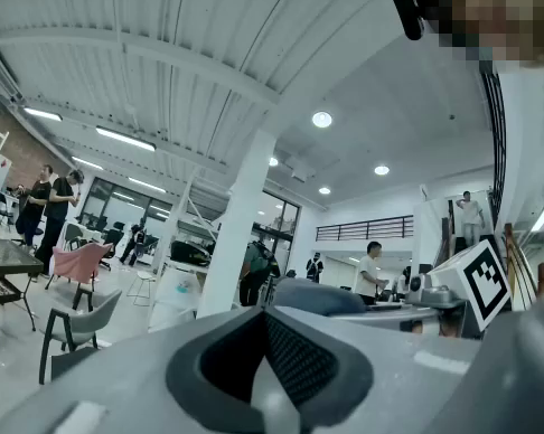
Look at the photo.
The point at (156, 229) is at a depth of 4.7 m.
The point at (243, 180) is at a depth of 1.7 m.
A straight line from the point at (209, 140) to the point at (367, 161) would be 5.0 m long.
Seen from the camera, the point at (168, 289) lies at a depth of 1.7 m.
